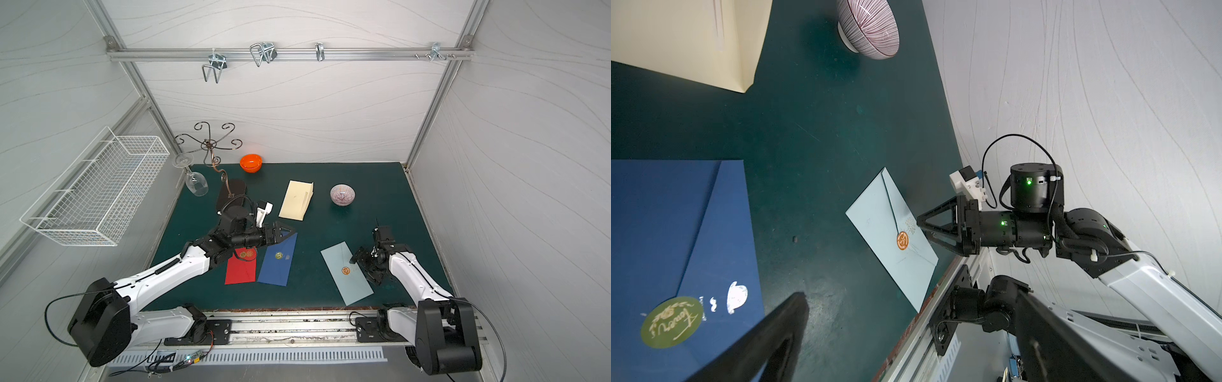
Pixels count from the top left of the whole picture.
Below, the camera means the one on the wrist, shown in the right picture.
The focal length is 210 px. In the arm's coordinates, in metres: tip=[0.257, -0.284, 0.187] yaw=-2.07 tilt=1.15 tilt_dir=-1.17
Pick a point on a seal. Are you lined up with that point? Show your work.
Seal: pixel (903, 240)
Going straight down, the gripper lands at: (753, 283)
Offset right in the picture ≈ 0.215 m
Offset up in the picture ≈ 0.051 m
Picture right, in the arm's axes = (cos(yaw), sin(yaw)) = (cos(-2.07), sin(-2.07)) = (-0.479, -0.878)
Picture up, in the arm's axes = (-sin(yaw), cos(yaw)) = (0.878, -0.479)
Move = offset right × picture right + offset up × picture up = 0.215 × (-0.479, -0.878) + 0.051 × (0.878, -0.479) = (-0.058, -0.213) m
New position = tip + move = (0.257, -0.284) + (-0.058, -0.213) = (0.199, -0.497) m
Distance to move = √((-0.058)² + (-0.213)²) = 0.221 m
Lined up (within 0.02 m)? 0.221 ≥ 0.02, so no
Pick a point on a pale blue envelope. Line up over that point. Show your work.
Pale blue envelope: pixel (876, 214)
Going straight down, the gripper lands at: (753, 283)
Offset right in the picture ≈ 0.145 m
Offset up in the picture ≈ 0.083 m
Picture right, in the arm's axes = (cos(yaw), sin(yaw)) = (cos(-2.07), sin(-2.07)) = (-0.479, -0.878)
Picture up, in the arm's axes = (-sin(yaw), cos(yaw)) = (0.878, -0.479)
Move = offset right × picture right + offset up × picture up = 0.145 × (-0.479, -0.878) + 0.083 × (0.878, -0.479) = (0.003, -0.167) m
New position = tip + move = (0.257, -0.284) + (0.003, -0.167) = (0.260, -0.451) m
Distance to move = √(0.003² + (-0.167)²) = 0.167 m
Lined up before the move (within 0.02 m)? 0.167 ≥ 0.02, so no
